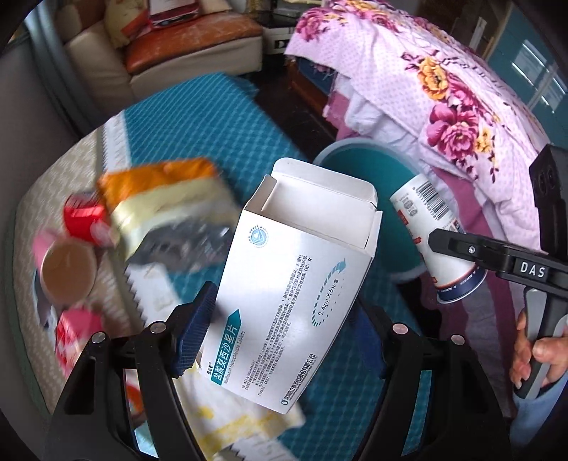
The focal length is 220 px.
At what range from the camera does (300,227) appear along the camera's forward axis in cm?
9.1

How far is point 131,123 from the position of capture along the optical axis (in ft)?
0.84

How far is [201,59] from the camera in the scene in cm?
69.7

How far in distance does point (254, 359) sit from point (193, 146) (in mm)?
239

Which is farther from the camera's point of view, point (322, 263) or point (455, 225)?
point (455, 225)

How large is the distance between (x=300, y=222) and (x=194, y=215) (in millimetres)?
90

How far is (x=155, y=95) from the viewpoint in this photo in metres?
0.28

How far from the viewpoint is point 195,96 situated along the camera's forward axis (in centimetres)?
28.0

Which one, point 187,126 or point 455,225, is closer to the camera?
point 455,225

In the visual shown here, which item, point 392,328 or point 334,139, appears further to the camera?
point 334,139

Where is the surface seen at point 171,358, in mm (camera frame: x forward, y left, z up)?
(60, 37, -44)

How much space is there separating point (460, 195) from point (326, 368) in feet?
1.35

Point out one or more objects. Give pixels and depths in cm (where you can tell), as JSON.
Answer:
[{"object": "pink floral quilt", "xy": [443, 82]}, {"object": "cup", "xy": [421, 214], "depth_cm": 15.1}, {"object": "teal bin", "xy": [376, 170], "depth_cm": 36.8}, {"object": "orange-and-cream wrapper", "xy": [159, 198], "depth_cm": 14.5}, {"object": "sofa", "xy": [177, 46]}, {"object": "open white medicine box", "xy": [291, 283], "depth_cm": 8.7}]

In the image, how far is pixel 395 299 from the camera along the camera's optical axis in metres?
0.18

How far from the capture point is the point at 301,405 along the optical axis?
0.15m

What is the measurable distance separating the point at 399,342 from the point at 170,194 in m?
0.17

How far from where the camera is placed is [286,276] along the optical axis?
87 mm

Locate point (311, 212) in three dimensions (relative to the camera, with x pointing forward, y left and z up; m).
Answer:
(0.097, -0.015, 0.008)
